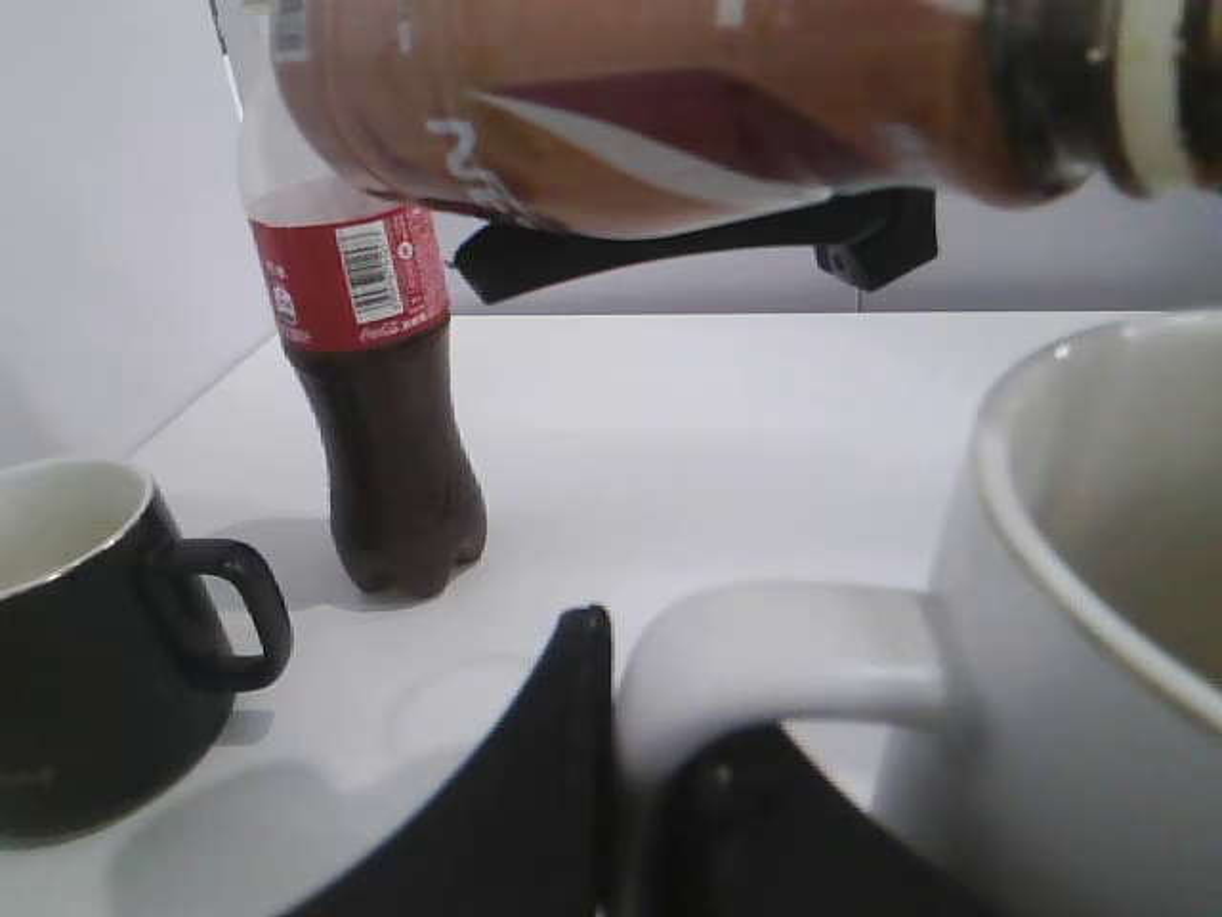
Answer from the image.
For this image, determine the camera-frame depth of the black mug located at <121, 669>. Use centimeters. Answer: It's about 27.9 cm away.
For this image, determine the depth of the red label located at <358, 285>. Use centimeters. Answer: It's about 30.9 cm away.
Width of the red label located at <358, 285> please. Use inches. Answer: Close to 2.3 in.
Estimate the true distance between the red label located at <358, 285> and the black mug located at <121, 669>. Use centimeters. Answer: Close to 13.6 cm.
